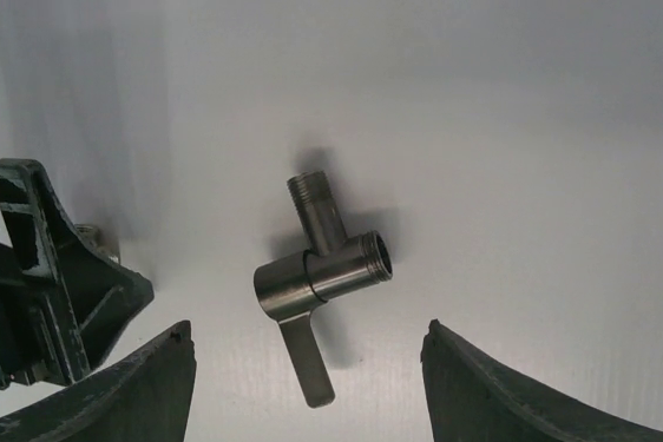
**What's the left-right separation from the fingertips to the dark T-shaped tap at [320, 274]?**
right by 0.2 inches

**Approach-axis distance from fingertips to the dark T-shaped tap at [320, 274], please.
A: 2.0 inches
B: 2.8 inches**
B

